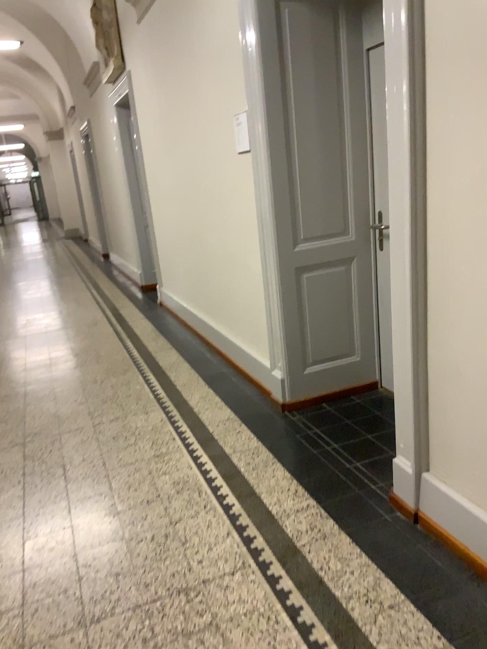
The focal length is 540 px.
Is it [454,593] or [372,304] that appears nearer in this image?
[454,593]

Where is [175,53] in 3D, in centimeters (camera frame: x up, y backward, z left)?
(204, -417, 52)

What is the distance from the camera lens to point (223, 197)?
3701 millimetres

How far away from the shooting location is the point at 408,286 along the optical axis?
1.95 meters

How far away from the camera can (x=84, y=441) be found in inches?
124

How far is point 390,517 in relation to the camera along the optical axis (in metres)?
2.18

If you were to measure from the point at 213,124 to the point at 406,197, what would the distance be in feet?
6.93

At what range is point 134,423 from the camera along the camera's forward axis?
331cm

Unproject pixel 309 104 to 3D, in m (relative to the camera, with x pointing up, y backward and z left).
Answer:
(1.14, -2.89, -0.36)

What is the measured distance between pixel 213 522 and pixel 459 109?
1802mm

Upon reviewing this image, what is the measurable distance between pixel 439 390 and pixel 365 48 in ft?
6.37

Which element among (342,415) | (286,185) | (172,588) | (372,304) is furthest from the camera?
(372,304)

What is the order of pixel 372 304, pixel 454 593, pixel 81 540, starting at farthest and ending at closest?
1. pixel 372 304
2. pixel 81 540
3. pixel 454 593

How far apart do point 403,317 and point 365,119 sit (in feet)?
4.95

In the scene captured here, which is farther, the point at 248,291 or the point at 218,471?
the point at 248,291

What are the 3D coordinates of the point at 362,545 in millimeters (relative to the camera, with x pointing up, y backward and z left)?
(-862, -2045, -456)

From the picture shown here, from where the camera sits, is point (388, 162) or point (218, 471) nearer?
point (388, 162)

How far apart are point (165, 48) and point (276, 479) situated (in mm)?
3610

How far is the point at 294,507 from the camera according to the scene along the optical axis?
7.62ft

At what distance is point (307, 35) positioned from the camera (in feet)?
9.20

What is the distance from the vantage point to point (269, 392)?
135 inches

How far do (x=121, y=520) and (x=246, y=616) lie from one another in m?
0.80

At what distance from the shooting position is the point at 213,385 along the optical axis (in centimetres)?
377
